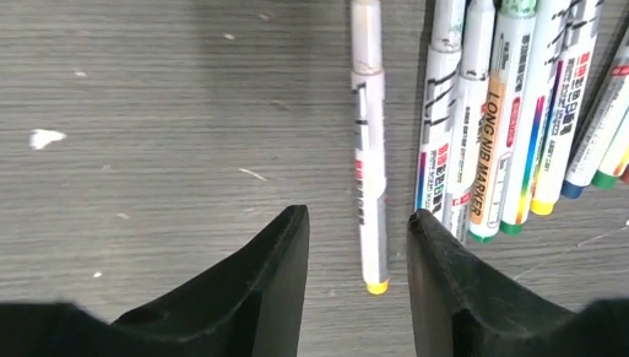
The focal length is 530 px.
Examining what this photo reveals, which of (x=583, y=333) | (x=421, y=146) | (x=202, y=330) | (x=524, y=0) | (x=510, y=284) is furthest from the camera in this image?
(x=421, y=146)

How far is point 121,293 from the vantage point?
220 mm

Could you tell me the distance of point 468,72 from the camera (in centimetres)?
15.6

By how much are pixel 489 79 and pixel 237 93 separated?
0.08 meters

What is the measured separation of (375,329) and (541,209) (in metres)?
0.10

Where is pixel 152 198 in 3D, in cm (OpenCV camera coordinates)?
(-5.5, 0.7, 19.0)

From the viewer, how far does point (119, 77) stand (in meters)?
0.16

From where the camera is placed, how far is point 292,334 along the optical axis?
0.386 ft

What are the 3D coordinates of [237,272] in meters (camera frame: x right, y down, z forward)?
(-0.013, 0.017, 0.097)

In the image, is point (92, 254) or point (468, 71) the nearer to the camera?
point (468, 71)

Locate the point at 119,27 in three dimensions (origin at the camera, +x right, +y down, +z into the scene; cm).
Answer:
(-5.4, -4.2, 15.1)

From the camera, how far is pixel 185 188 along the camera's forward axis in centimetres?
18.8

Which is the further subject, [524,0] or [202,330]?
[524,0]

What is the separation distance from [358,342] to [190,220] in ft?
0.35

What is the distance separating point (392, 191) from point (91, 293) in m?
0.12

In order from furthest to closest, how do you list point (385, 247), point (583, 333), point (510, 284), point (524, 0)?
point (385, 247) → point (524, 0) → point (510, 284) → point (583, 333)

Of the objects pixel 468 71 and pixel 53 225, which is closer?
pixel 468 71

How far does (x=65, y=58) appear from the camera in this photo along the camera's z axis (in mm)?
156

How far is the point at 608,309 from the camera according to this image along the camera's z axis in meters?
0.03

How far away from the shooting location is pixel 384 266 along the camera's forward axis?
207 mm

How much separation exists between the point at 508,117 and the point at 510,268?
89 mm

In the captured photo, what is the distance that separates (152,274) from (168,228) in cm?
2.5

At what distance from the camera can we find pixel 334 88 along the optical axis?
167 millimetres
